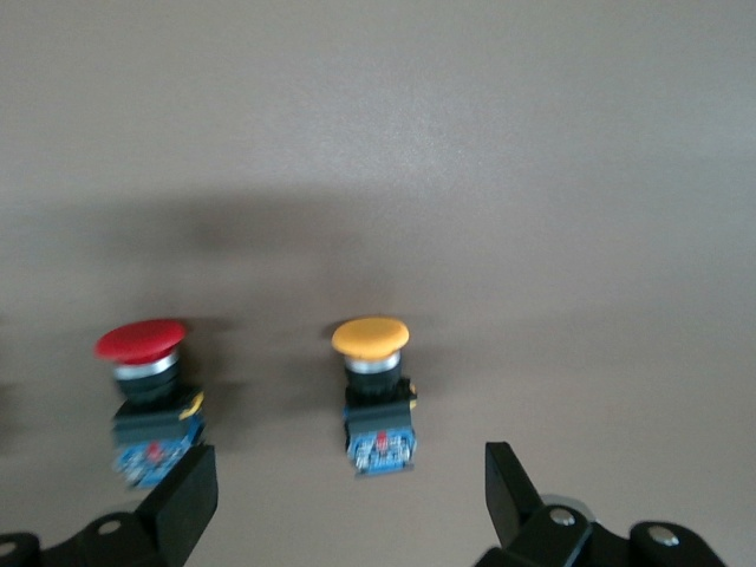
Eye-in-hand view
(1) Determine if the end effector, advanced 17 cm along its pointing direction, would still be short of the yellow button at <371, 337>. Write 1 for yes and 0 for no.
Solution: 0
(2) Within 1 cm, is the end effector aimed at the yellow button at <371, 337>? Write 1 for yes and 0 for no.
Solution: 0
